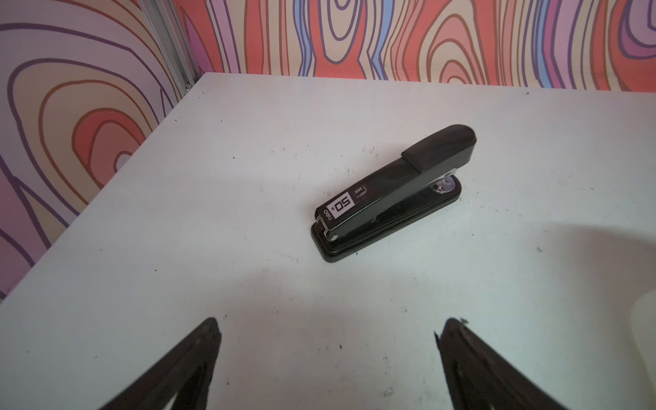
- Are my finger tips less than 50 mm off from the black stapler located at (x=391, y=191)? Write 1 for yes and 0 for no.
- 0
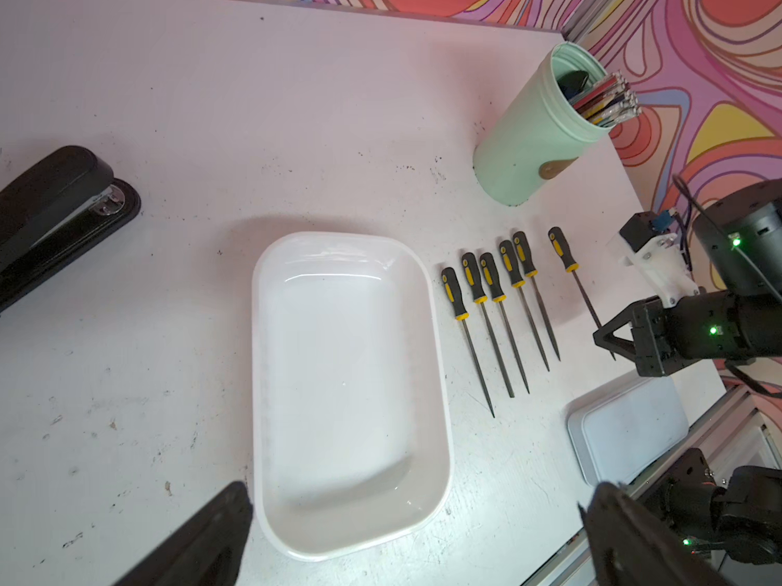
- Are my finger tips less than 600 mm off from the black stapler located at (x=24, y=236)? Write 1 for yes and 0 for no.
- 1
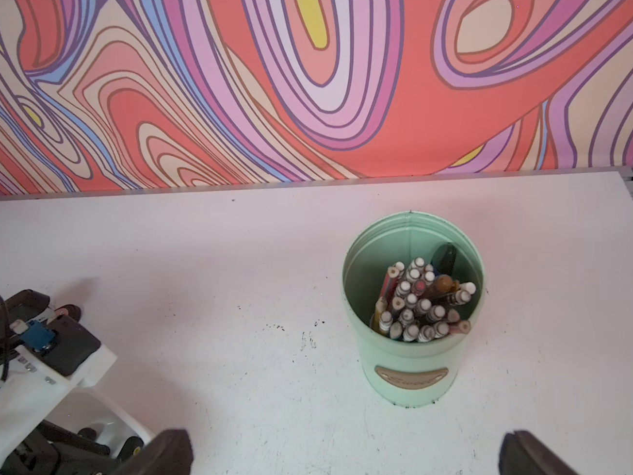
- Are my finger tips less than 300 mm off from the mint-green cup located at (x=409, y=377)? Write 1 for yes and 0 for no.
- 1
